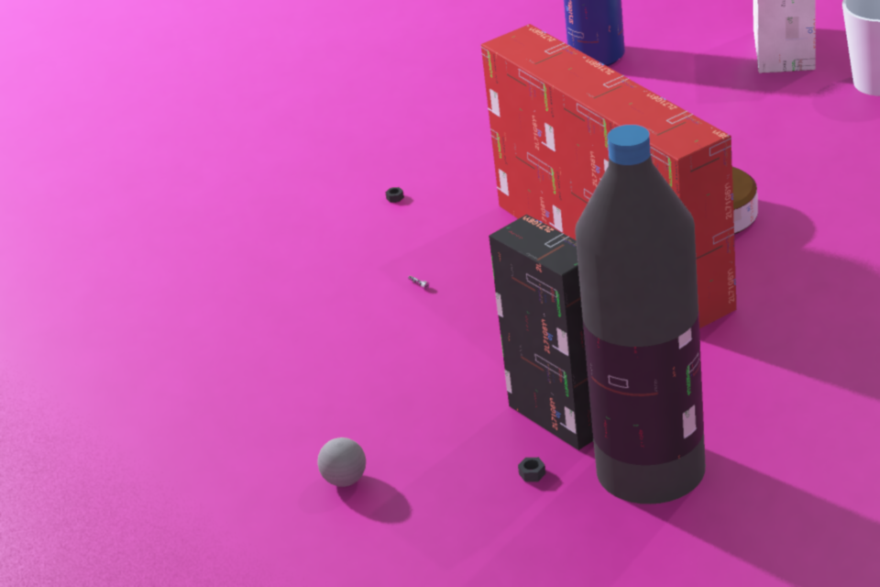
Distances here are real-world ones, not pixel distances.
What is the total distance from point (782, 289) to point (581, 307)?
298 mm

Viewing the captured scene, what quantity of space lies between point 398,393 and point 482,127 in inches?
17.89

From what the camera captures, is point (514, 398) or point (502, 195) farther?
point (502, 195)

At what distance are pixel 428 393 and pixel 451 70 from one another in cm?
58.7

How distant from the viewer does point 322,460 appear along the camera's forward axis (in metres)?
1.55

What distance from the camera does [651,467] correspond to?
148.8 cm

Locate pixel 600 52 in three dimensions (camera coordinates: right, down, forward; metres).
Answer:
(0.175, -0.262, 2.087)

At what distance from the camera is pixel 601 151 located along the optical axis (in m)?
1.68

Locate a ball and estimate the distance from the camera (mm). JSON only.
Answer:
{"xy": [342, 461], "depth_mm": 1544}

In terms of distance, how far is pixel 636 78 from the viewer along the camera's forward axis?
2.08 meters

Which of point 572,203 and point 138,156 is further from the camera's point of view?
point 138,156

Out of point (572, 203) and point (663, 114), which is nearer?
point (663, 114)

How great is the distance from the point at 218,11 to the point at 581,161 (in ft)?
2.51

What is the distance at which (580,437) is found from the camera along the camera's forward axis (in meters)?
1.57

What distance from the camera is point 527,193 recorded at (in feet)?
6.01

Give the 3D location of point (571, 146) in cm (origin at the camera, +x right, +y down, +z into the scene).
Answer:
(11.8, -13.2, 172.3)

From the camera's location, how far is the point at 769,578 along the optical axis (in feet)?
4.68

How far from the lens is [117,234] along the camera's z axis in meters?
1.93
